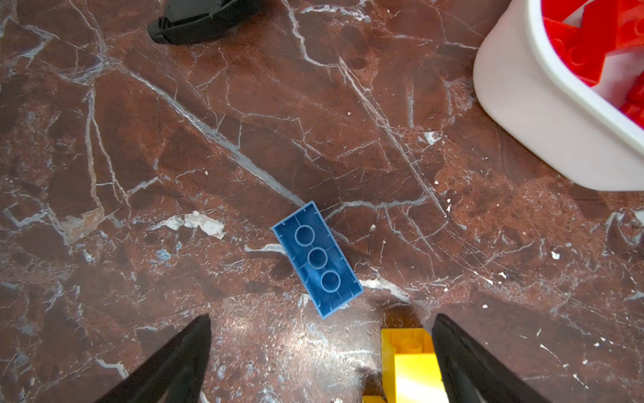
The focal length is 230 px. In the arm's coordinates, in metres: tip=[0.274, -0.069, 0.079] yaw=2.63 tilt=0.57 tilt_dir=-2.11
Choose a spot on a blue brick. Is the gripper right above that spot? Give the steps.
Blue brick: pixel (316, 256)
Where the gripper would land: (317, 294)
Offset right in the image ≈ 0.000 m
Offset up in the image ≈ 0.022 m
Image right, in the arm's axes = (cos(yaw), sin(yaw)) = (cos(2.63), sin(2.63)) = (-0.872, 0.490)
Image up, in the arm's axes = (-sin(yaw), cos(yaw)) = (-0.490, -0.872)
Move = offset right * image right + offset up * image up = 0.000 * (-0.872, 0.490) + 0.022 * (-0.490, -0.872) = (-0.011, -0.019) m
Goal = tip + move = (0.274, -0.069) + (-0.011, -0.019) = (0.263, -0.088) m
Length of the move = sqrt((-0.011)^2 + (-0.019)^2) = 0.022 m
Lined up (within 0.02 m)? 0.022 >= 0.02, so no
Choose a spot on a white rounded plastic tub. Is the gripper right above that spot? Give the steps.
White rounded plastic tub: pixel (564, 122)
Where the gripper would land: (317, 294)
Offset right in the image ≈ 0.139 m
Offset up in the image ≈ 0.093 m
Image right, in the arm's axes = (cos(yaw), sin(yaw)) = (cos(2.63), sin(2.63)) = (-0.872, 0.490)
Image up, in the arm's axes = (-sin(yaw), cos(yaw)) = (-0.490, -0.872)
Move = offset right * image right + offset up * image up = 0.139 * (-0.872, 0.490) + 0.093 * (-0.490, -0.872) = (-0.167, -0.013) m
Goal = tip + move = (0.274, -0.069) + (-0.167, -0.013) = (0.107, -0.082) m
Length of the move = sqrt((-0.167)^2 + (-0.013)^2) = 0.168 m
Lined up (within 0.02 m)? 0.168 >= 0.02, so no
